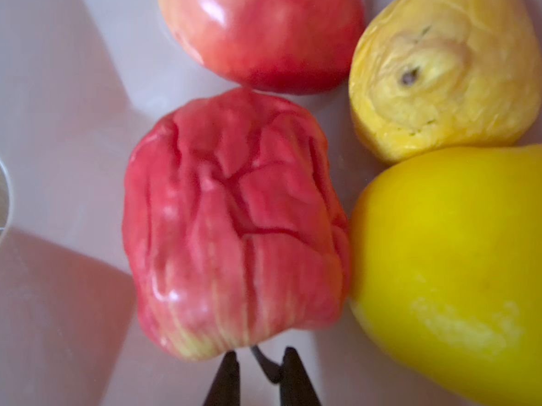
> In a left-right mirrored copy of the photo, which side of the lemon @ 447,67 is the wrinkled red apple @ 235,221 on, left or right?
right
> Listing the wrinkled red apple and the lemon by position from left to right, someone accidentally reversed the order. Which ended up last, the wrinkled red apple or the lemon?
the wrinkled red apple
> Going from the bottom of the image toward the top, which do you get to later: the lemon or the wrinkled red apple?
the lemon
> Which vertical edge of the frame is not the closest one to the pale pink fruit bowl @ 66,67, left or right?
right
